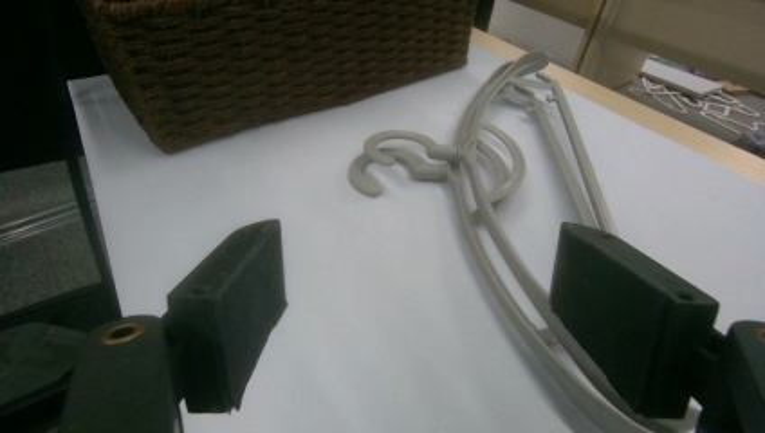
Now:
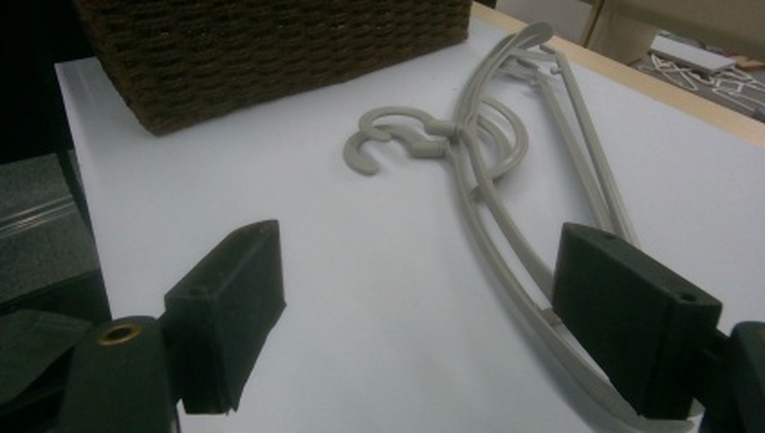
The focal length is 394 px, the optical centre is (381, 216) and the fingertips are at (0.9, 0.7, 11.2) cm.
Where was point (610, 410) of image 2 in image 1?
[604, 428]
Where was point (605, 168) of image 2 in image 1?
[598, 195]
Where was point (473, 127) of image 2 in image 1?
[473, 152]
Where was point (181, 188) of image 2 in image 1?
[191, 205]
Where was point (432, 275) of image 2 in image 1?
[433, 294]
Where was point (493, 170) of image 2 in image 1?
[492, 194]
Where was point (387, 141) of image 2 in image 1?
[390, 164]
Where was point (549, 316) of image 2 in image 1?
[545, 336]
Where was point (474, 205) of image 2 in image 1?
[473, 228]
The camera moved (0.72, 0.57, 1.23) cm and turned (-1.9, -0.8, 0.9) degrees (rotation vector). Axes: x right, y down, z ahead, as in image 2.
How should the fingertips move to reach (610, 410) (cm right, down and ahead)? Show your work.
In image 1: (604, 428)
Lens distortion: small
With the camera's turn undone = (604, 428) rotated by (1.9, 0.8, -0.9) degrees = (611, 410)
Shift in x = 611 − 610 = 1 px, too small to triangulate
Depth by eye ≈ 18.6 cm
Right of the camera ≈ 10.9 cm
Down from the camera ≈ 9.3 cm
Offset = (right, down, depth) − fingertips = (10.9, 9.3, 18.6) − (0.9, 0.7, 11.2) = (10.0, 8.6, 7.4) cm
Is that point where the fingertips would close? no
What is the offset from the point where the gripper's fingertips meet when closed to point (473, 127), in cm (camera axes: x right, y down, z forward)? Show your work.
In image 1: (473, 152)
Lens distortion: small
With the camera's turn undone = (473, 152) rotated by (1.9, 0.8, -0.9) degrees = (478, 137)
Shift in y = 137 − 127 = 10 px
Pixels from centre = 137 − 216 = -79 px
Depth = (focal length × move down − pixels from centre × move ahead) / shift = (394 × 0.57 − (-79) × 1.23) / 10 = (224.58 − (-97.17)) / 10 = 321.75 / 10 = 32.2 cm
Right of the camera = (x − centre x) × depth / focal length = (473 − 381) × 32.2 / 394 = 7.5 cm
Down from the camera = (y − centre y) × depth / focal length = (127 − 216) × 32.2 / 394 = -7.3 cm
Offset = (right, down, depth) − fingertips = (7.5, -7.3, 32.2) − (0.9, 0.7, 11.2) = (6.6, -8.0, 21.0) cm
Is that point where the fingertips would close? no
